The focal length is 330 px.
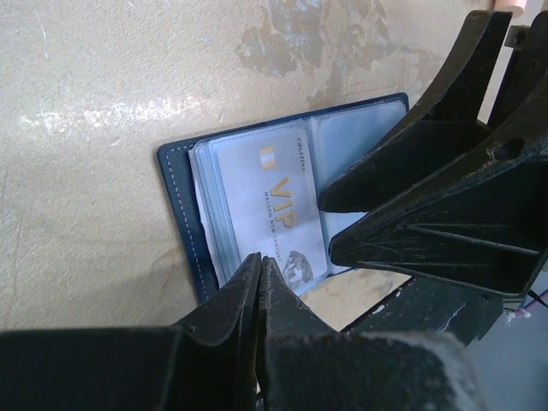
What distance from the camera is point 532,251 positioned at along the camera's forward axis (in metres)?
0.125

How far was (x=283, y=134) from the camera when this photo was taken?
6.71 inches

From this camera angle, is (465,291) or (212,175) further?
(465,291)

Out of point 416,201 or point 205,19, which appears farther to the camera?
point 205,19

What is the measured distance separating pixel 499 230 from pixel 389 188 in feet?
0.195

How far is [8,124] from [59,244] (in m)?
0.046

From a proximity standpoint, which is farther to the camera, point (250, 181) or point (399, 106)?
point (399, 106)

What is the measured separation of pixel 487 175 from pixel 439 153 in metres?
0.060

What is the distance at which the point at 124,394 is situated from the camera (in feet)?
0.097

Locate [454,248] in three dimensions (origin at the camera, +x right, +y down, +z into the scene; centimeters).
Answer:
(7.5, 1.7, 14.1)

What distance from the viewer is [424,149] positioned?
170mm

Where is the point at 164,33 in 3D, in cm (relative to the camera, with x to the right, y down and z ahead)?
(-5.0, -7.5, 14.3)

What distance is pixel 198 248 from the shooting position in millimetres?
155

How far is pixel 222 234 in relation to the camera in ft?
0.516

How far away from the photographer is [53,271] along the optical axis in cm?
12.7

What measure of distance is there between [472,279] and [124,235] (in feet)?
0.489

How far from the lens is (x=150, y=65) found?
14.1cm

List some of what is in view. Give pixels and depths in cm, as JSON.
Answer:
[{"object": "table", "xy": [94, 116], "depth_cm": 13.0}]
